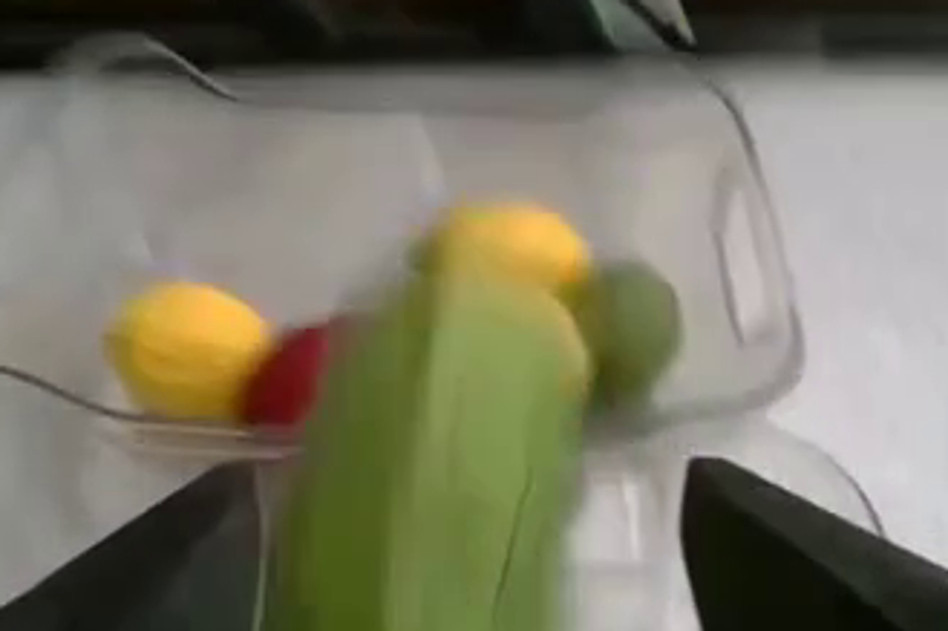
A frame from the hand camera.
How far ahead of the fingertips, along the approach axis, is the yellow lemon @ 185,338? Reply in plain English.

218 mm ahead.

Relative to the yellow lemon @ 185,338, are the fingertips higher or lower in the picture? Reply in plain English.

In the picture, the fingertips appear lower than the yellow lemon @ 185,338.

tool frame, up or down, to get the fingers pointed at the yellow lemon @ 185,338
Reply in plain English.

Go down.

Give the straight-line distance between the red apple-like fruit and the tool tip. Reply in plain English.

219 mm, roughly.

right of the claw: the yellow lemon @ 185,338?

no

